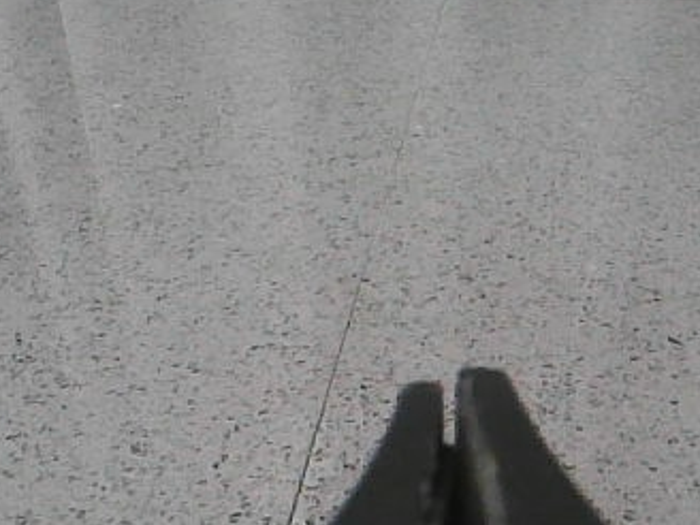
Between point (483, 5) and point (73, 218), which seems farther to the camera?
point (483, 5)

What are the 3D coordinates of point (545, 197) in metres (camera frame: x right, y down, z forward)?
(0.089, -0.029, 0.473)

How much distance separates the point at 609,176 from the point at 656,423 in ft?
0.536

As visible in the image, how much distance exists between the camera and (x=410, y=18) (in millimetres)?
651

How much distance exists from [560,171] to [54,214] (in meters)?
0.230

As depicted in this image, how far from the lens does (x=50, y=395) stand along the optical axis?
1.246 ft

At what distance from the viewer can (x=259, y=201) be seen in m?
0.477

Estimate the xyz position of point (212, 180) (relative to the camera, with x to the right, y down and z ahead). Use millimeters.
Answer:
(-64, -38, 494)

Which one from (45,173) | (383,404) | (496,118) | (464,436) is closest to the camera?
(464,436)

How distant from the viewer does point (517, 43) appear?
2.014 ft

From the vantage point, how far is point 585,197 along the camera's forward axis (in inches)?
18.58

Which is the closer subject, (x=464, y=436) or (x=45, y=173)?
(x=464, y=436)

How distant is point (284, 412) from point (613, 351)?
4.78 inches

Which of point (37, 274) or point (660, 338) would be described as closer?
point (660, 338)

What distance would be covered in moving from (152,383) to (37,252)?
10.3cm

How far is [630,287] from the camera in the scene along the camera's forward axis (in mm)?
416

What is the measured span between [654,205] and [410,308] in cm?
13.3

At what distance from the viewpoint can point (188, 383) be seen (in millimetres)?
382

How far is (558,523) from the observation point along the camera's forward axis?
0.083 meters

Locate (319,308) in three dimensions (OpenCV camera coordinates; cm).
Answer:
(-1.2, 1.8, 41.3)

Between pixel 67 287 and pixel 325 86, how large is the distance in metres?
0.202

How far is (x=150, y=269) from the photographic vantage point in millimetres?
438

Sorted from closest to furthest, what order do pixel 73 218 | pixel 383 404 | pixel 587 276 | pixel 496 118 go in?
pixel 383 404 < pixel 587 276 < pixel 73 218 < pixel 496 118
